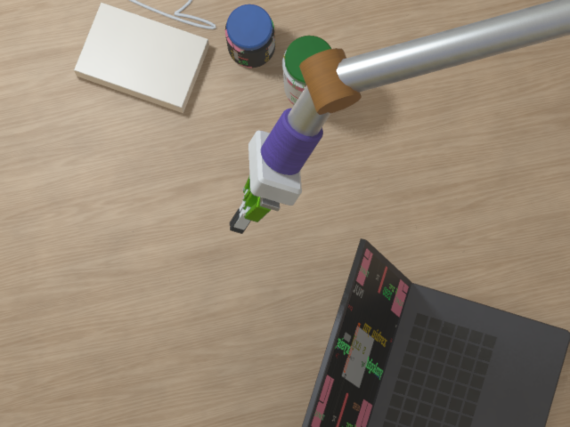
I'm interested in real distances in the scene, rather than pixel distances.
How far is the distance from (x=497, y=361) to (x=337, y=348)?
0.282 metres

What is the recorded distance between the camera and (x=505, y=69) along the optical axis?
2.565 meters

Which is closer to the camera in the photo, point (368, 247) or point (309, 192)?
point (368, 247)

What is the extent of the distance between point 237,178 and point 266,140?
381 mm

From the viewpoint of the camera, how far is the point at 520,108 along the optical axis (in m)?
2.553

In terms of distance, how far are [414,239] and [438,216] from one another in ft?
0.151

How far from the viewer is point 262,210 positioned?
86.33 inches

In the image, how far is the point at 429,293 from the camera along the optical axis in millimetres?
2490

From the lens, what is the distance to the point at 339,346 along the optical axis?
2.301 meters

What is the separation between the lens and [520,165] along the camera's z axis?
2536mm

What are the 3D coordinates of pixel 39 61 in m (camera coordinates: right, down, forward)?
(-0.342, -0.212, 2.579)

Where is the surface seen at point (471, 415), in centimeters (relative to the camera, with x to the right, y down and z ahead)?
(24.8, 26.9, 245.5)

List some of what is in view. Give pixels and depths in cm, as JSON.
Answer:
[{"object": "jar", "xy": [250, 36], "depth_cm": 248.3}]

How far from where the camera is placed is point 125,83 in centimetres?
253.8

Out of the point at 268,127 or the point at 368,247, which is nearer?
the point at 368,247

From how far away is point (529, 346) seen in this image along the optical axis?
2473 mm

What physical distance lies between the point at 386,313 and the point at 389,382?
0.102 m

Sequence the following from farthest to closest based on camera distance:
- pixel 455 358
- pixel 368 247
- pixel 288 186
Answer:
pixel 455 358
pixel 368 247
pixel 288 186
